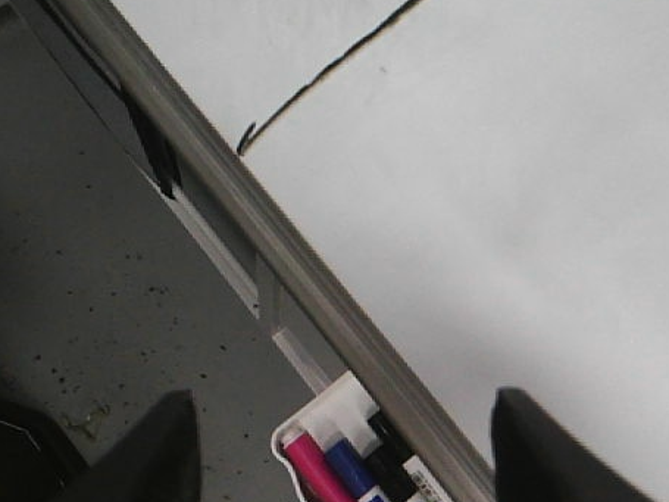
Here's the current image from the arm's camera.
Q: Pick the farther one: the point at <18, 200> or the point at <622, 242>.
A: the point at <18, 200>
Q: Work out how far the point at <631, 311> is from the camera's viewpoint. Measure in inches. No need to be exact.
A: 8 inches
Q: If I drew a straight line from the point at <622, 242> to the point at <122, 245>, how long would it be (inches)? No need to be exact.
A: 40 inches
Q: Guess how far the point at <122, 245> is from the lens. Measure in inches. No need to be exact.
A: 45 inches
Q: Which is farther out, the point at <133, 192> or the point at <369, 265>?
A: the point at <133, 192>
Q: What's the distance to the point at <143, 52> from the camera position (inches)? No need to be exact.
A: 12 inches
